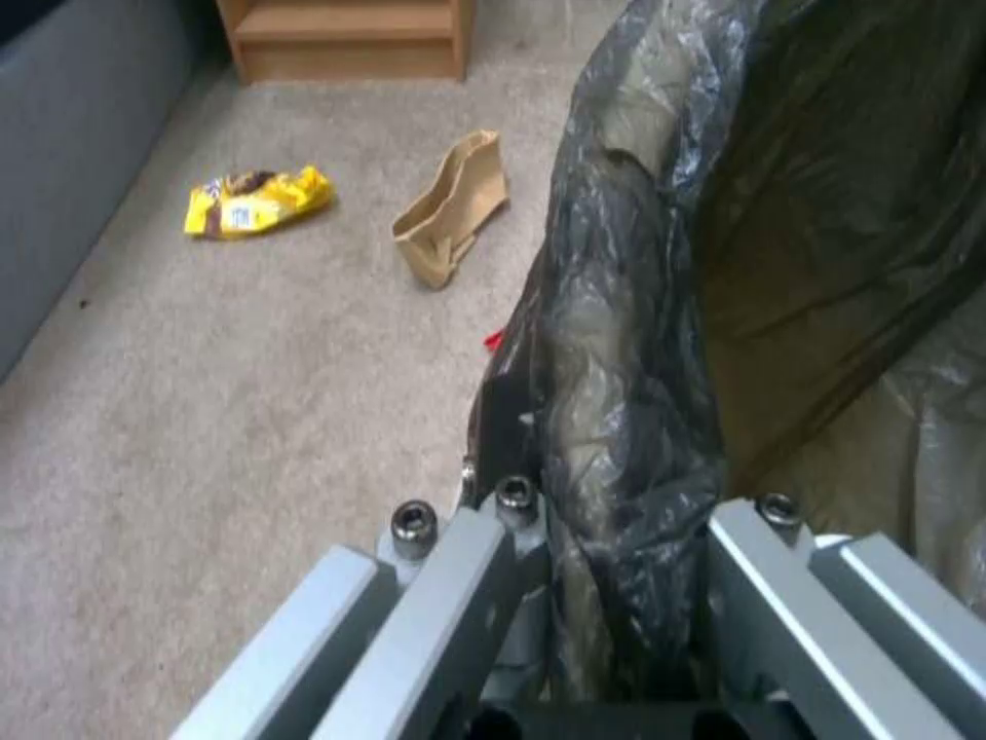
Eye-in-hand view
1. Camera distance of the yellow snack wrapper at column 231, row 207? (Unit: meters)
0.643 m
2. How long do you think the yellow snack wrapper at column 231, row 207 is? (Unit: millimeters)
191 mm
